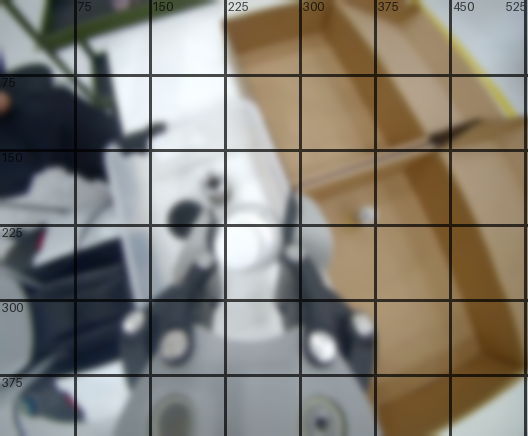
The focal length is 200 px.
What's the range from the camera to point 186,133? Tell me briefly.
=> I'd say 25.6 centimetres.
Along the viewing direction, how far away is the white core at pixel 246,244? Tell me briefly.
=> It's 9.6 centimetres away.
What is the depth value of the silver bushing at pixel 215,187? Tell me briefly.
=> 27.2 centimetres.
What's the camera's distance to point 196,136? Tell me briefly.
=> 27.0 centimetres, roughly.
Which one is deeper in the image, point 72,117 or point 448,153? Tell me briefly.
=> It's point 72,117.
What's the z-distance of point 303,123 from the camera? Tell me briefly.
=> 33.8 centimetres.
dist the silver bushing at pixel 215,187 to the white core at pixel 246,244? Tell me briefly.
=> Just about 18.9 centimetres.
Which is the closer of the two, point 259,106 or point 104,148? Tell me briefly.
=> Going with point 259,106.
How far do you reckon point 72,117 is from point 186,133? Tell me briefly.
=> Estimated: 30.1 centimetres.
